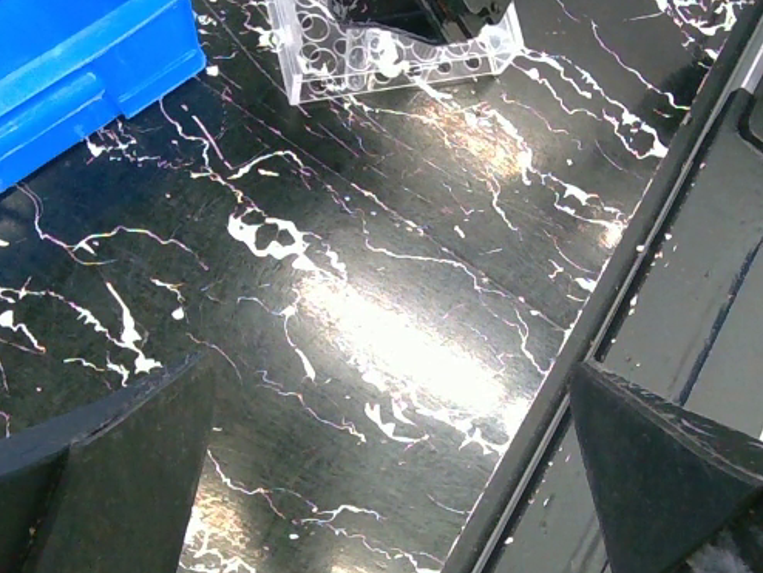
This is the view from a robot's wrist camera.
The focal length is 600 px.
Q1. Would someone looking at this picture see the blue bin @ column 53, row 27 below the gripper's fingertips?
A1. no

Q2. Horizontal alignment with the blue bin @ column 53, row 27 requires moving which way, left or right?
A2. left

